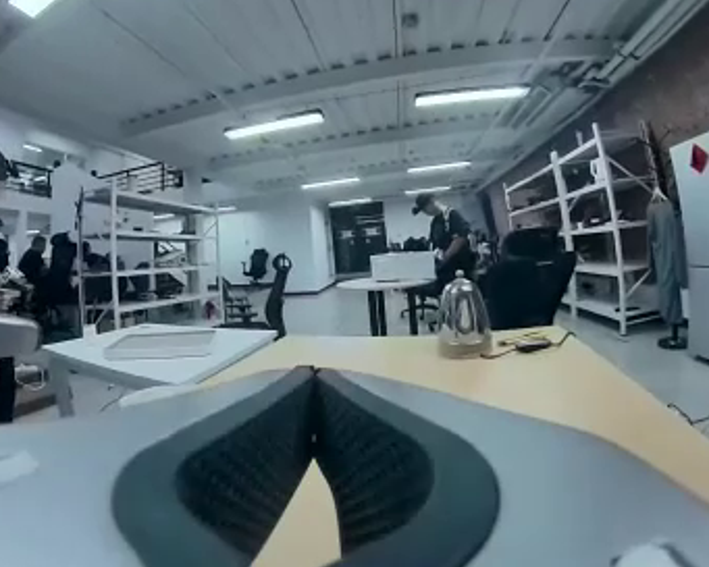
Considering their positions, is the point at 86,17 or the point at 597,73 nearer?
the point at 86,17

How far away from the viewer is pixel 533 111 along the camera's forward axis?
3403mm

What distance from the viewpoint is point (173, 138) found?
3.619 m

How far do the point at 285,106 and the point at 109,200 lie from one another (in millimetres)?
2293

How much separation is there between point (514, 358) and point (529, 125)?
4.419 meters

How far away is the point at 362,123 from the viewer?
13.300ft

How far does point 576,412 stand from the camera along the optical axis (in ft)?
1.661

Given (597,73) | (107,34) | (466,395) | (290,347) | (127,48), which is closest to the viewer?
(466,395)

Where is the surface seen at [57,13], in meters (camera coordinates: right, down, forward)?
(-2.059, -1.776, 1.085)

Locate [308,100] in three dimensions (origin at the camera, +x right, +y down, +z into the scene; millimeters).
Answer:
(-504, -2101, 3201)

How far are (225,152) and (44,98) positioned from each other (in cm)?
278.0

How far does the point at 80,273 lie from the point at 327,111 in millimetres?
3438

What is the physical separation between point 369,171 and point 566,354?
4679 millimetres

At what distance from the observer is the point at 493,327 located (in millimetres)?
1550

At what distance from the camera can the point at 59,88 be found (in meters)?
1.897

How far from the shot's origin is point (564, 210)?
11.152ft

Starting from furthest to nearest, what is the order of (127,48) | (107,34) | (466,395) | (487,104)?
(487,104)
(127,48)
(107,34)
(466,395)

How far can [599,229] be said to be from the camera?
274.2cm

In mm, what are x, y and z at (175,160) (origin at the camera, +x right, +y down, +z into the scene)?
(-2725, -1797, 4068)

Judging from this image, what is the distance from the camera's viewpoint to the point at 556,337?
0.883 m

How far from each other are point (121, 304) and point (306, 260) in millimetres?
2983

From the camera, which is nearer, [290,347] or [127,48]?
[290,347]
